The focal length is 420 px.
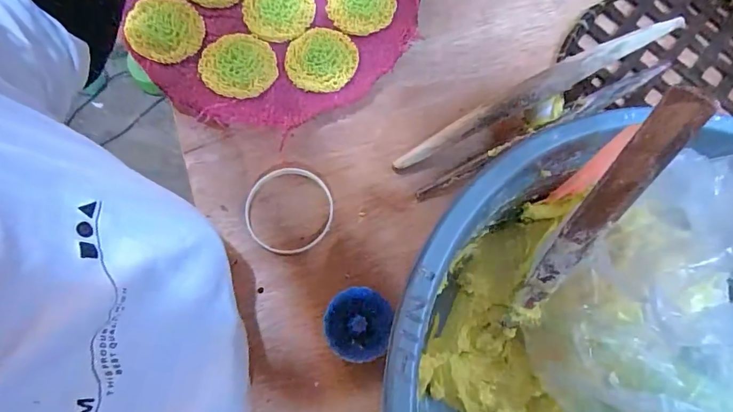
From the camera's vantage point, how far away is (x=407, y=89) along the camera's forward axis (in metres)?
0.480

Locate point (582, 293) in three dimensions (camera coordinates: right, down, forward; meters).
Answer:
(0.169, 0.068, 0.325)

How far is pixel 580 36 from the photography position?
1.665 feet

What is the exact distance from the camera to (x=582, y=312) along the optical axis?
33.0 cm

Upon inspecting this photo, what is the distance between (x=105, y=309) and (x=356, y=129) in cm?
30.5

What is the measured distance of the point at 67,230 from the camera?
23.8 centimetres

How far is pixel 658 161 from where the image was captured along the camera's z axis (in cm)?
22.4

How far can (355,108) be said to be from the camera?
464 mm

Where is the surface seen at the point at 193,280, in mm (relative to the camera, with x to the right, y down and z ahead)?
(-125, 54, 301)

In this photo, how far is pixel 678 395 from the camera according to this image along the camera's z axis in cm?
30.3

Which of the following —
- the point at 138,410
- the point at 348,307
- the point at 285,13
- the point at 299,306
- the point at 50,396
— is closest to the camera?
the point at 50,396

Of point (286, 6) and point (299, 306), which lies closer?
point (299, 306)

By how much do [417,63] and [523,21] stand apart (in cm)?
14.8

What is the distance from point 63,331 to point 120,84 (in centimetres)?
32.6

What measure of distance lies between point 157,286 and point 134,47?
0.988ft

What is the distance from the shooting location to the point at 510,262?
0.406 meters

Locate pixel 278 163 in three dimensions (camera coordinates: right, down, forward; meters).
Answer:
(-0.095, -0.046, 0.450)

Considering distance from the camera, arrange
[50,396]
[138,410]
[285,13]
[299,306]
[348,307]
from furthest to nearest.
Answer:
[285,13] → [299,306] → [348,307] → [138,410] → [50,396]

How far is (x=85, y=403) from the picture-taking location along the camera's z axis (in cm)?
20.5

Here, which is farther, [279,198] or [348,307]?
[279,198]

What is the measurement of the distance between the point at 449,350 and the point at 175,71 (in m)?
0.407

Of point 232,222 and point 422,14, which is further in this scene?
point 422,14
